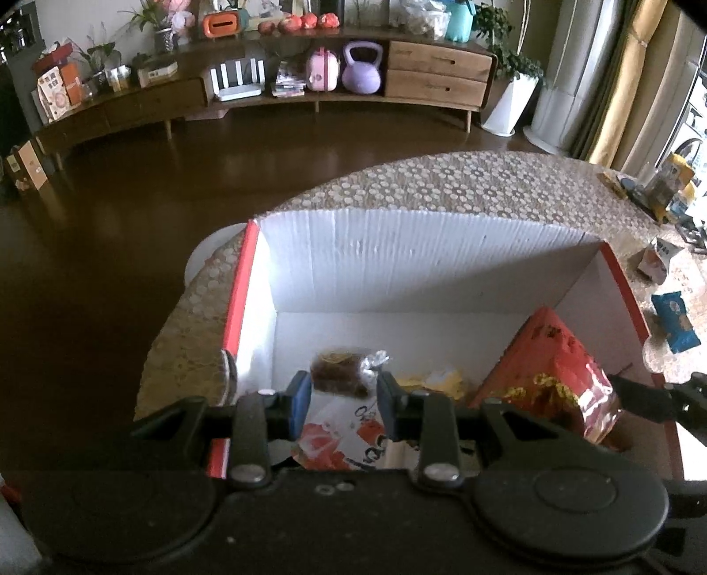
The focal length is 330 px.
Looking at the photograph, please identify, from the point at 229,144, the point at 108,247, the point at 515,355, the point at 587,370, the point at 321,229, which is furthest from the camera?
the point at 229,144

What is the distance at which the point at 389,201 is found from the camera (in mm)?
379

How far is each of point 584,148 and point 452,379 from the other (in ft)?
6.109

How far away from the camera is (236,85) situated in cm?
134.4

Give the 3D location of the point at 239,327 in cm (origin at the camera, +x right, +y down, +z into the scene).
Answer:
(-5.5, 1.3, 16.2)

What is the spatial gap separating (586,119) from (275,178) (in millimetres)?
1645

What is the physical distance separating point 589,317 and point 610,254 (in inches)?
2.35

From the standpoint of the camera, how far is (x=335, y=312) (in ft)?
0.940

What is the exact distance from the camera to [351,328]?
28.0 centimetres

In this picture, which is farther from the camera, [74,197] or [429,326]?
[74,197]

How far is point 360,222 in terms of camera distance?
0.211 m

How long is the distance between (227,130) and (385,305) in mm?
1563

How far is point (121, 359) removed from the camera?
791 mm

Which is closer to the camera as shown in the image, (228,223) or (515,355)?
(515,355)

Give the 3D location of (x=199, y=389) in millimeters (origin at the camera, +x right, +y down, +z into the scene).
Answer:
(-121, 71, 245)

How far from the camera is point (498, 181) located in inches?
16.53

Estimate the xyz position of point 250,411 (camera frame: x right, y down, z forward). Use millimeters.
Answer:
(-27, 31, 87)

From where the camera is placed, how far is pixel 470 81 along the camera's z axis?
1.226 m

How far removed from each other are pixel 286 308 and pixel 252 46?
1.583 metres

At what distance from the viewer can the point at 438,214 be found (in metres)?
0.206

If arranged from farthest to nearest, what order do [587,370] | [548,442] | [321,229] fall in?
[321,229] > [587,370] > [548,442]

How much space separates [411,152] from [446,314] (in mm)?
1249

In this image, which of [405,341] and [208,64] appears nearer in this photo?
[405,341]
